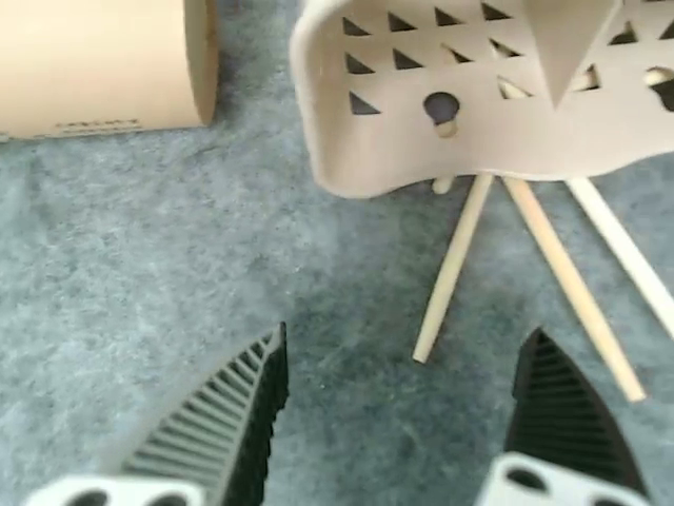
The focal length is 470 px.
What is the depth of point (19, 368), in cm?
14.1
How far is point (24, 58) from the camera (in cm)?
11.5
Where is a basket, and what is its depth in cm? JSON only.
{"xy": [504, 149], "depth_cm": 14.3}
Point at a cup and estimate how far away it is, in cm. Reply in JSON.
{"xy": [104, 62], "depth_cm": 11.7}
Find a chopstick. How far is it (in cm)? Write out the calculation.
Position in the image: (454, 264)
Opposite edges: (417, 361), (483, 175)
Apparent size = √((483 − 417)² + (361 − 175)²) = 197 px
True size ≈ 6.0 cm
Depth = focal length × true size / apparent size = 470 × 6.0 / 197 = 14.3 cm
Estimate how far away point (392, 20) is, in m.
0.153
